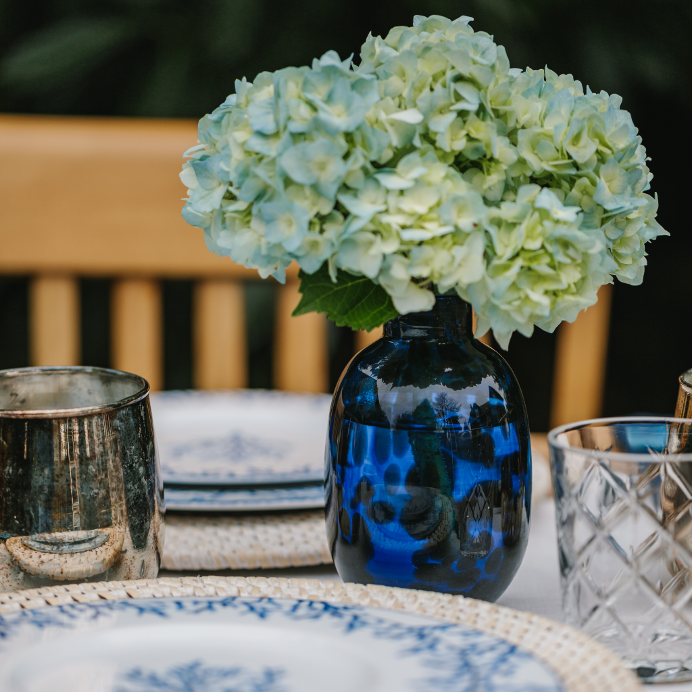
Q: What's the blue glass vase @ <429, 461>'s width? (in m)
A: 0.126
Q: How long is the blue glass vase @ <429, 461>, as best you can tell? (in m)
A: 0.183
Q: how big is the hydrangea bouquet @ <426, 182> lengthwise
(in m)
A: 0.273
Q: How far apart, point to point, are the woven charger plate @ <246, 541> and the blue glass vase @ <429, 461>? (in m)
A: 0.195
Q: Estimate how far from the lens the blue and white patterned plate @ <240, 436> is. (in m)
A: 1.172
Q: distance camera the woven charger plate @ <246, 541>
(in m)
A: 0.931
